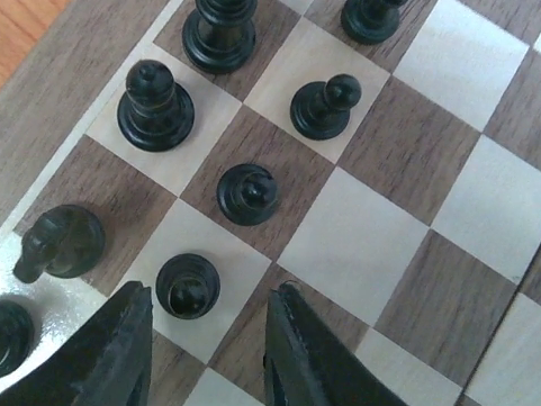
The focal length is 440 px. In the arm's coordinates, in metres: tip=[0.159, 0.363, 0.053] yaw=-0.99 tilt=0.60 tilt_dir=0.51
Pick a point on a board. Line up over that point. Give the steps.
Board: at (418, 225)
Where the gripper would land: (212, 304)
Gap right in the image ≈ 0.055 m
Gap up in the image ≈ 0.019 m
Image right, in the arm's axes = (cos(yaw), sin(yaw)) = (cos(-0.99), sin(-0.99)) = (0.549, -0.836)
Image up, in the arm's axes = (-sin(yaw), cos(yaw)) = (0.836, 0.549)
Move = gap right · image right + gap up · image up = 0.055 · (0.549, -0.836) + 0.019 · (0.836, 0.549) = (0.046, -0.036) m
New position = tip + move = (0.159, 0.363) + (0.046, -0.036) = (0.205, 0.327) m
Length of the move = √(0.046² + (-0.036)²) = 0.058 m
Lined up already (within 0.02 m)? 0.058 ≥ 0.02, so no
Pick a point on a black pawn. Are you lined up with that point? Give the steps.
Black pawn: at (369, 15)
Where the gripper would land: (212, 304)
Gap right in the image ≈ 0.041 m
Gap up in the image ≈ 0.073 m
Image right, in the arm's axes = (cos(yaw), sin(yaw)) = (cos(-0.99), sin(-0.99)) = (0.549, -0.836)
Image up, in the arm's axes = (-sin(yaw), cos(yaw)) = (0.836, 0.549)
Move = gap right · image right + gap up · image up = 0.041 · (0.549, -0.836) + 0.073 · (0.836, 0.549) = (0.084, 0.006) m
New position = tip + move = (0.159, 0.363) + (0.084, 0.006) = (0.243, 0.369) m
Length of the move = √(0.084² + 0.006²) = 0.084 m
Lined up (within 0.02 m)? 0.084 ≥ 0.02, so no
